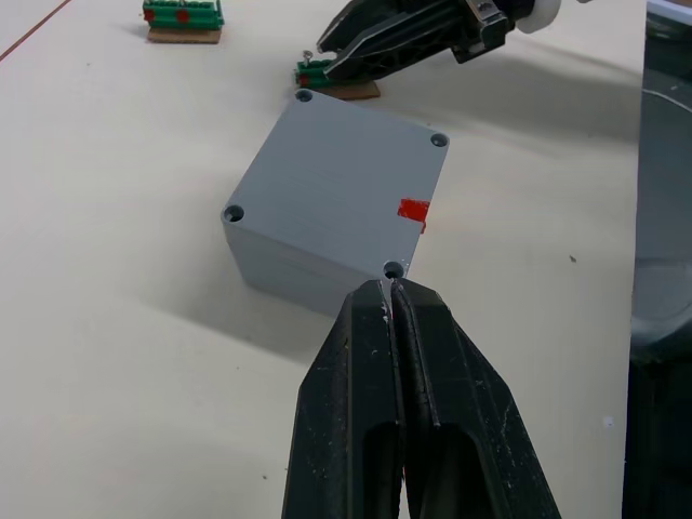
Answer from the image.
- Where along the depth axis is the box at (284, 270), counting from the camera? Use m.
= 0.168
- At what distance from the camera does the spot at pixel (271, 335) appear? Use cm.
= 18.7
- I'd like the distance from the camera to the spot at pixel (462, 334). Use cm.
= 7.2
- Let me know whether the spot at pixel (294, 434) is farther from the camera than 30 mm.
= Yes
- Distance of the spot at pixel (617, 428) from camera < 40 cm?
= Yes
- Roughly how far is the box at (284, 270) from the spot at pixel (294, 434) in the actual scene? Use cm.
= 11.3
